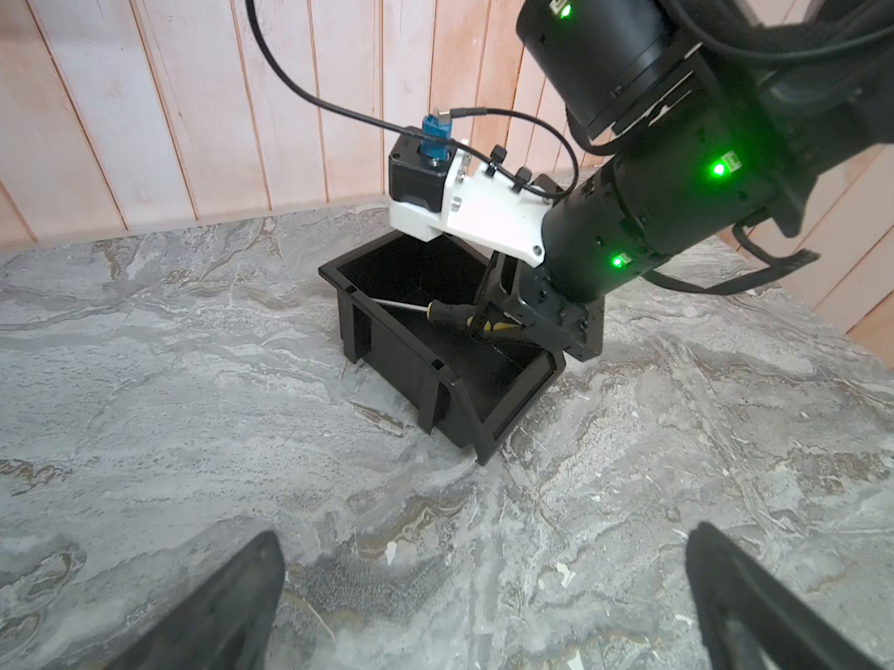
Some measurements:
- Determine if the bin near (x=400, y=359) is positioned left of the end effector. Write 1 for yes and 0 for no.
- 1
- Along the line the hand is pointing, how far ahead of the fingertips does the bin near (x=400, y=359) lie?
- Something like 19.9 centimetres.
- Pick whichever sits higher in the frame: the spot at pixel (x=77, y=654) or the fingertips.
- In the frame, the fingertips appear higher than the spot at pixel (x=77, y=654).
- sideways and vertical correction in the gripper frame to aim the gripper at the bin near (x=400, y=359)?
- Shift 6.5 centimetres to the left and 8.1 centimetres down.
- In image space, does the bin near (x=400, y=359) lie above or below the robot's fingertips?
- In the image, the bin near (x=400, y=359) is above the robot's fingertips.
